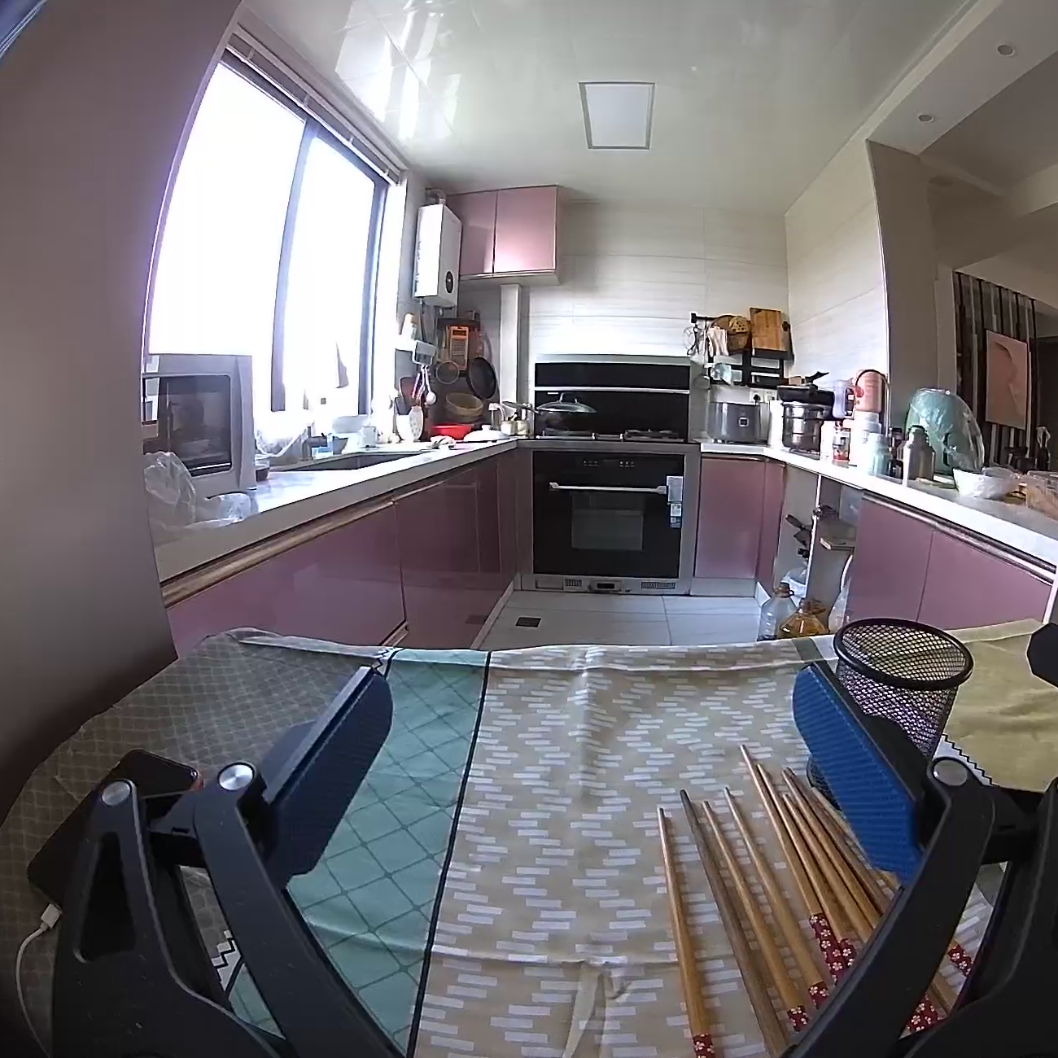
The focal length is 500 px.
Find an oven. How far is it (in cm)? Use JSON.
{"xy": [613, 504], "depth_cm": 248.8}
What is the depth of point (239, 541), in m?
0.563
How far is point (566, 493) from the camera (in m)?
2.482
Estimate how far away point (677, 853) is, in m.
0.219
